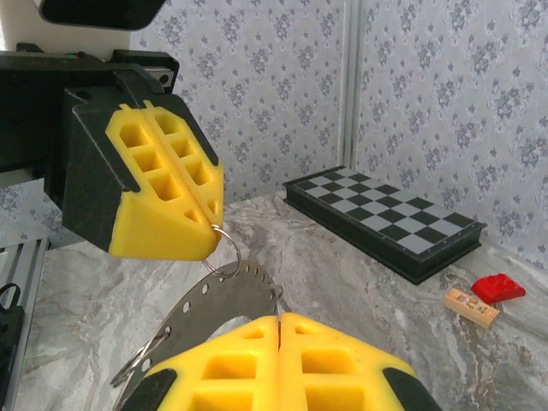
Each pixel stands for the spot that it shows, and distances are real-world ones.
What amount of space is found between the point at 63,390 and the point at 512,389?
48.8 centimetres

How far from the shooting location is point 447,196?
0.677 meters

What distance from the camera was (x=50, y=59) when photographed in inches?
4.86

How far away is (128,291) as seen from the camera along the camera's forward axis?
51.2 cm

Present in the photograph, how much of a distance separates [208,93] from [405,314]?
1.815 feet

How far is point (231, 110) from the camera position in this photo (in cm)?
73.5

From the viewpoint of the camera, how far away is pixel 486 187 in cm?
59.7

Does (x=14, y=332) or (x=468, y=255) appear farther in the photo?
(x=468, y=255)

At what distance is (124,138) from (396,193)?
631mm

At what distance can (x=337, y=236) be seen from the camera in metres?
0.621

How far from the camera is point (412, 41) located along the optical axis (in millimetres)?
666

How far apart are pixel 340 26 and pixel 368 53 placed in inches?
3.54

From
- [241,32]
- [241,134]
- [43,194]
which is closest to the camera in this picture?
[43,194]

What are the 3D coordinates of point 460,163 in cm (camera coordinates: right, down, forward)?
(35.4, -8.0, 63.6)

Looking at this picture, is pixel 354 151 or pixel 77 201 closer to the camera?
pixel 77 201

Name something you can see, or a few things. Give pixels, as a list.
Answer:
- keyring (239,261)

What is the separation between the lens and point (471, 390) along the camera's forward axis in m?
0.351

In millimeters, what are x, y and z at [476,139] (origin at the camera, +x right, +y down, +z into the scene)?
(362, -120, 596)
